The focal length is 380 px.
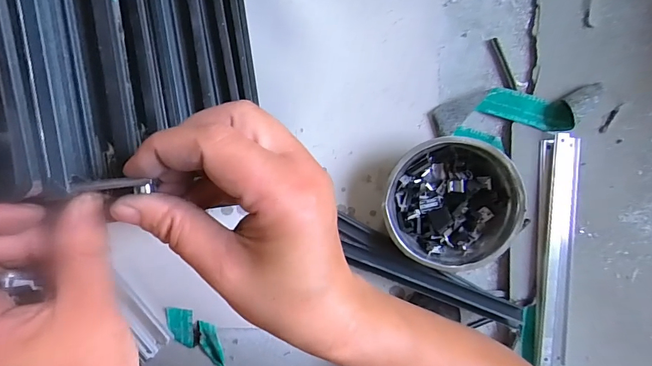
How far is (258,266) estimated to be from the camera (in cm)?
16.2

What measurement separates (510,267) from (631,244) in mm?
166

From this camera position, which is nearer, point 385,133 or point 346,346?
point 346,346

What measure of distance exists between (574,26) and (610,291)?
0.395 meters

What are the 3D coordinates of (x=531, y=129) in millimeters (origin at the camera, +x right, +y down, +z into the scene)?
(294, -77, 548)

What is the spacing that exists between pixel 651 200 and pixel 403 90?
36.8 centimetres

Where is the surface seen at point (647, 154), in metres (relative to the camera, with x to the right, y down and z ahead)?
(0.448, -0.039, 0.534)

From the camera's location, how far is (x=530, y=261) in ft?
1.815

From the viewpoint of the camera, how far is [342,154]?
57.8cm

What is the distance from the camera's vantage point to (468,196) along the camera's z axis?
1.782 ft

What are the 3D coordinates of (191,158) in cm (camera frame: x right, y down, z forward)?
(-5.3, -1.0, 15.2)

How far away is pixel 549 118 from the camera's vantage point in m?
0.543

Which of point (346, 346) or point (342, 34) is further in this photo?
point (342, 34)

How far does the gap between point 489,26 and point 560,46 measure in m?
0.106

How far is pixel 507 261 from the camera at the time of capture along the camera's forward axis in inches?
22.19

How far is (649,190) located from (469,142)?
261 mm

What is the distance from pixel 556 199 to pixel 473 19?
28.0cm

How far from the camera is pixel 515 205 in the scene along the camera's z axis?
0.517 meters

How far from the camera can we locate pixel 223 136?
0.503ft

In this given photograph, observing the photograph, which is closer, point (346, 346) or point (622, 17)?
point (346, 346)

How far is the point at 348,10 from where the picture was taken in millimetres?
554
